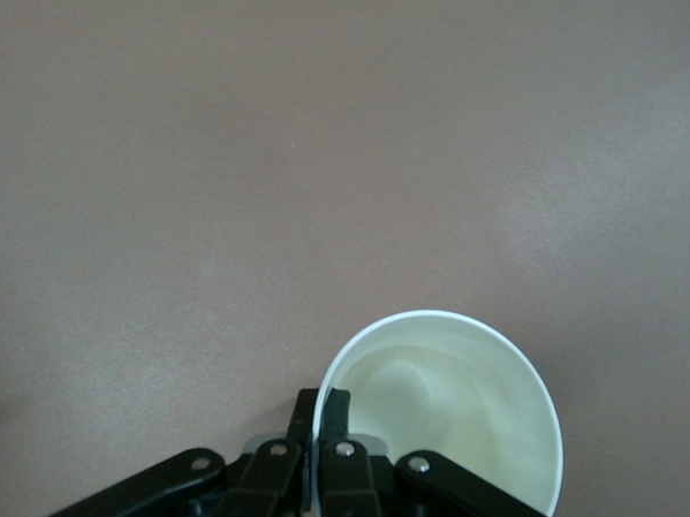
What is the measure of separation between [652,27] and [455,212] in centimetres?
18.8

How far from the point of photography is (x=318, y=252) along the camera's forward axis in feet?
0.768

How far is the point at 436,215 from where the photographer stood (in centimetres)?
24.2

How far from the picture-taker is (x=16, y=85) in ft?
0.823

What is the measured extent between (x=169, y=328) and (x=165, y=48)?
0.164m

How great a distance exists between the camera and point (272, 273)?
0.755 ft

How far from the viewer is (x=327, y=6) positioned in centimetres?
27.5

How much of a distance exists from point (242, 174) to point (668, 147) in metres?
0.249

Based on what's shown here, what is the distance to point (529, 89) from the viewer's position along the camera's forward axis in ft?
0.873

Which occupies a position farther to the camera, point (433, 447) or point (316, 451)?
point (433, 447)

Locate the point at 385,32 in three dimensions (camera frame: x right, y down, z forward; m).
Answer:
(0.025, -0.138, 0.272)

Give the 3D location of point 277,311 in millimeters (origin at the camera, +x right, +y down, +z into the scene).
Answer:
(-34, 27, 225)

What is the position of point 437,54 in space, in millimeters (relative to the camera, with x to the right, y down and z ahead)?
(56, -123, 269)

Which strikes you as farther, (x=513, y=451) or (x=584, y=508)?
(x=584, y=508)

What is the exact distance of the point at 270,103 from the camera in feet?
0.839

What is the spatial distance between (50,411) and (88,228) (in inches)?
3.57

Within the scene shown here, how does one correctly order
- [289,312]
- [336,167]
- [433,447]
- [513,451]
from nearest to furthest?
[513,451] < [433,447] < [289,312] < [336,167]

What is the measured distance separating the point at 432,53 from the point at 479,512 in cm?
25.3

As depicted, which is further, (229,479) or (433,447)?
(433,447)

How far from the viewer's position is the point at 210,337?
22.0 centimetres

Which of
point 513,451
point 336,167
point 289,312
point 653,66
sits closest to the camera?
point 513,451

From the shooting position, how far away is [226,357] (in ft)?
0.716

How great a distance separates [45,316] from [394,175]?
7.56 inches
